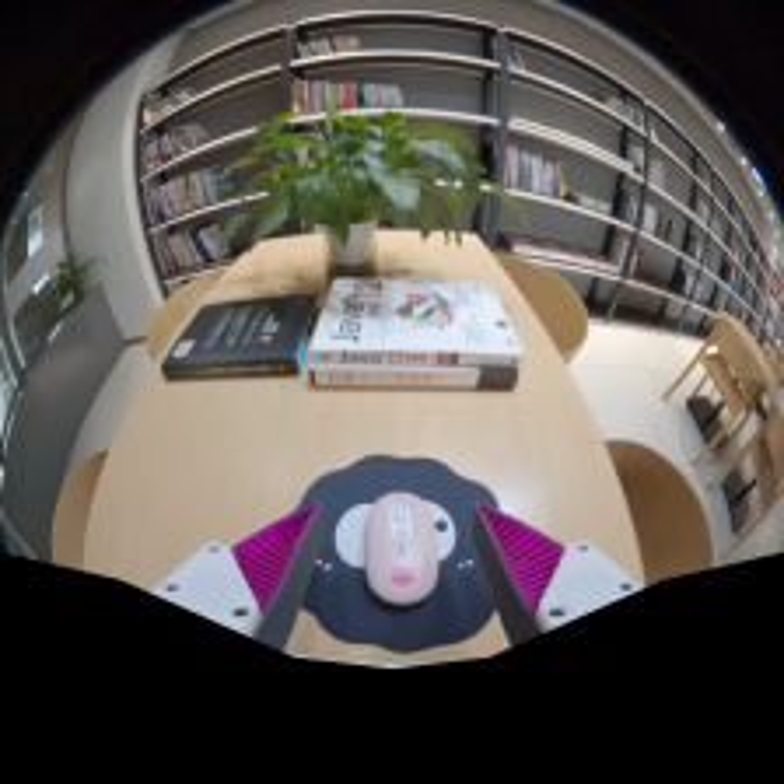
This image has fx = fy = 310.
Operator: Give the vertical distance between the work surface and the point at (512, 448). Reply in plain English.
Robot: It's 0.0 cm up.
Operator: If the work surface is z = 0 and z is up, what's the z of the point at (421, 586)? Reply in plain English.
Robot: It's 3.6 cm up.
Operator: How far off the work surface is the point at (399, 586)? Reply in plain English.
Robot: It's 3.8 cm up.
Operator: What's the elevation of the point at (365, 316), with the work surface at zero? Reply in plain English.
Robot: It's 5.2 cm up.
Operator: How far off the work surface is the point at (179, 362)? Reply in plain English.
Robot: It's 3.0 cm up.
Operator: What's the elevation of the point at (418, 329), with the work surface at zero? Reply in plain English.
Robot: It's 5.1 cm up.
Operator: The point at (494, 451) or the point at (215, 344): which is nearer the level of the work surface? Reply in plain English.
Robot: It's the point at (494, 451).
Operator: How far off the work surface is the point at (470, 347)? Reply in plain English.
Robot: Its height is 5.2 cm.
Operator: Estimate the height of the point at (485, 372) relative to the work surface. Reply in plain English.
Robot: Its height is 2.6 cm.
